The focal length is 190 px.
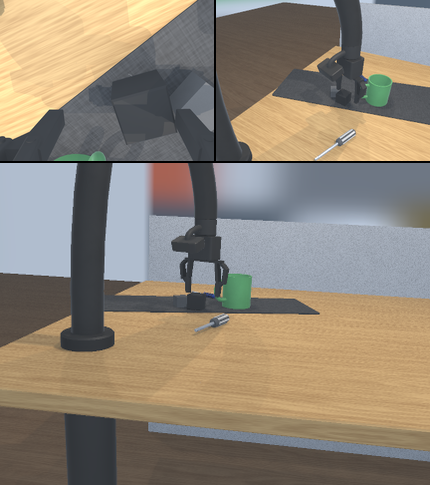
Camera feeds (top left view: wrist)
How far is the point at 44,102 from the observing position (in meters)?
0.172

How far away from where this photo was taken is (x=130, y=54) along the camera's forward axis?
0.150 m

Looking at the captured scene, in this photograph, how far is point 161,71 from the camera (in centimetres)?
15.3

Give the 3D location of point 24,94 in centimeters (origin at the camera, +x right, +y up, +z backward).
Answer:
(-7.3, -1.2, -17.0)

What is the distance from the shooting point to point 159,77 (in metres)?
0.132

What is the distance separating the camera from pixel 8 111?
0.177m

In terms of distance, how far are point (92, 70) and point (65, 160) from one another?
0.091 meters

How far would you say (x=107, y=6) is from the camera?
0.463ft

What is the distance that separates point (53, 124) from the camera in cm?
11.0

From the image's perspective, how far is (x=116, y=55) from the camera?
0.153m

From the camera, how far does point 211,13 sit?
0.443 ft

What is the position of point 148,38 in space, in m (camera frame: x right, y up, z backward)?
(0.033, 0.034, -0.147)

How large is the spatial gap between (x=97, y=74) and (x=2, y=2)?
0.292ft

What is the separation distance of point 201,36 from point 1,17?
0.156 meters

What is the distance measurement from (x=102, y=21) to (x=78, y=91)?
63 millimetres

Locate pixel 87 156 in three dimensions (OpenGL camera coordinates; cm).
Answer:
(-1.9, -7.4, -18.5)

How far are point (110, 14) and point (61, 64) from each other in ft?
0.189
